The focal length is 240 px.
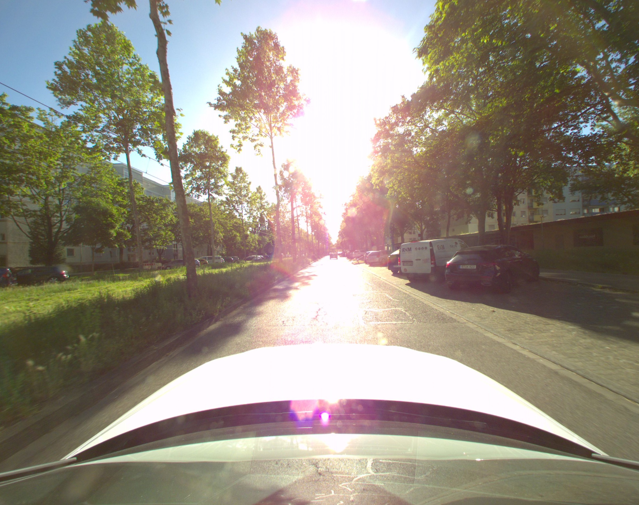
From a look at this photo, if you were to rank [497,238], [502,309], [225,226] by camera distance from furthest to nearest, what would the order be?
[225,226], [497,238], [502,309]

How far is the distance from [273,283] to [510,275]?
29.8 ft

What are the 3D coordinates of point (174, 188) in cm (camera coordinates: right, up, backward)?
(-372, 162, -632)

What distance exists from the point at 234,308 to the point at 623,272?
522 inches

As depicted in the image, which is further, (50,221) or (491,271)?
(50,221)

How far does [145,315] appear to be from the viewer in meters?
5.66

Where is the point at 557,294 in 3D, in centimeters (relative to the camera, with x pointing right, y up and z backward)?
(665, -114, -661)

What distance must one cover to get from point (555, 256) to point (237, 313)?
19066 mm

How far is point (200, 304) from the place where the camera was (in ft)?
18.3

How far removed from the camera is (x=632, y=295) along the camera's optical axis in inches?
230

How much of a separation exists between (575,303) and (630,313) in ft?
3.21

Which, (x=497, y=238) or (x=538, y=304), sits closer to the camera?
(x=538, y=304)

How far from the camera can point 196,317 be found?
5.05 m

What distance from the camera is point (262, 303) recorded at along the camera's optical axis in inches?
299

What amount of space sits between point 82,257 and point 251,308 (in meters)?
51.9

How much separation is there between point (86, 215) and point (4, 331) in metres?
27.3

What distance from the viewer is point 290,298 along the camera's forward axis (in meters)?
8.32

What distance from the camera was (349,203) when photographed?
192ft

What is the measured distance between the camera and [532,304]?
578 cm

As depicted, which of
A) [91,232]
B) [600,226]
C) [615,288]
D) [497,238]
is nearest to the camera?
[615,288]

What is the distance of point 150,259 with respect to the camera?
58.5m

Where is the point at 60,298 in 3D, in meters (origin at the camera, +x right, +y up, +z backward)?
(-10.07, -1.78, -9.71)

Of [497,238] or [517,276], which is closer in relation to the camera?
[517,276]
